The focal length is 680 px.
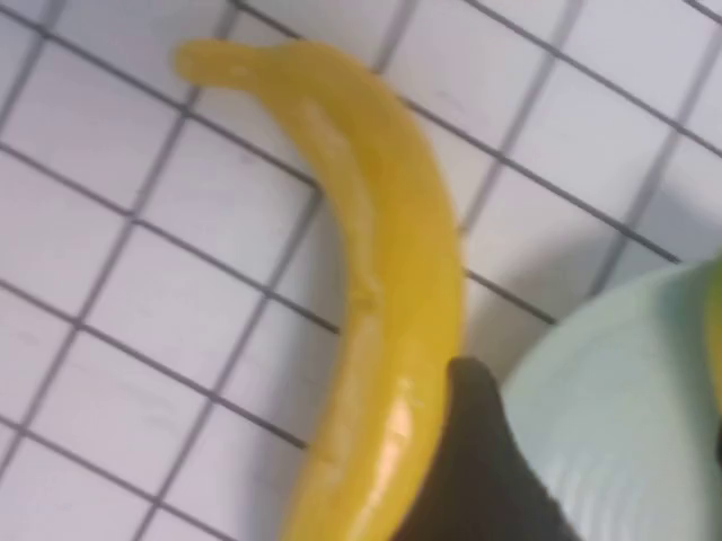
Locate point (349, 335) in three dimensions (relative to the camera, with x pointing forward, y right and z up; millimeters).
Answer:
(186, -1, -16)

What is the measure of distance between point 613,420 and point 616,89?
107 mm

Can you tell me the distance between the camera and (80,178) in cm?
21.0

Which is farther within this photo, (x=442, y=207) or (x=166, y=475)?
(x=166, y=475)

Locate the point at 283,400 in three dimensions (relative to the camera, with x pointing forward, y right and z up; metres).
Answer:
(0.217, -0.022, -0.039)

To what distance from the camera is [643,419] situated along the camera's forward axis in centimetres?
22.3

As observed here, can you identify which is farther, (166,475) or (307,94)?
(166,475)

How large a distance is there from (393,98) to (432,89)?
25 millimetres

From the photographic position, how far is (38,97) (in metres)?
0.21

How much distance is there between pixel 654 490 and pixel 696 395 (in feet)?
0.11

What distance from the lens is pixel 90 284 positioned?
21.2cm

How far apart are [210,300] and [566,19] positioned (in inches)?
5.68

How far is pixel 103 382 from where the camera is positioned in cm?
21.3

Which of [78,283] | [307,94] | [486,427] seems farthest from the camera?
[78,283]

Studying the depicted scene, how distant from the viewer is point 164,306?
8.39 inches

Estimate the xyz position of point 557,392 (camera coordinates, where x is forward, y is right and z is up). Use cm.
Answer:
(21.9, 6.6, -3.7)

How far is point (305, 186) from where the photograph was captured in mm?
215

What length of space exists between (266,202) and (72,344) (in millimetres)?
74

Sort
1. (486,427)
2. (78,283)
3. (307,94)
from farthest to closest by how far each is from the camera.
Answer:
(78,283) → (307,94) → (486,427)

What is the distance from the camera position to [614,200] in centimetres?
22.1

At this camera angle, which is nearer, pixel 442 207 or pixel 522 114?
pixel 442 207

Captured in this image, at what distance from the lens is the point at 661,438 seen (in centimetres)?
22.3

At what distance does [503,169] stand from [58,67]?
0.14 metres
